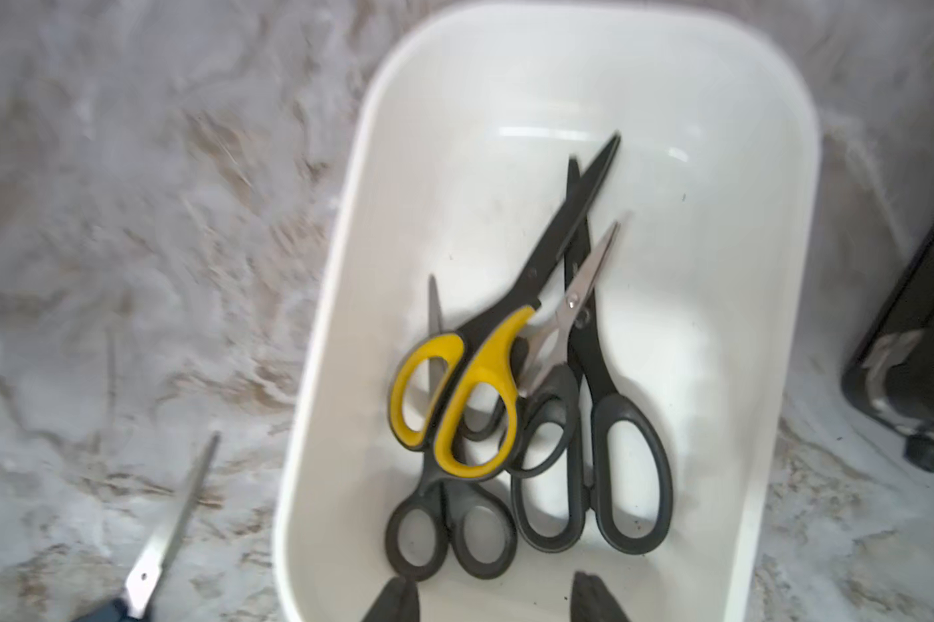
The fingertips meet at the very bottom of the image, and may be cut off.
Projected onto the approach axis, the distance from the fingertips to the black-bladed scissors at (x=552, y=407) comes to 4.5 in.
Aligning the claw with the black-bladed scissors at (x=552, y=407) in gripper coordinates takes 1.0 in right and 1.2 in down.
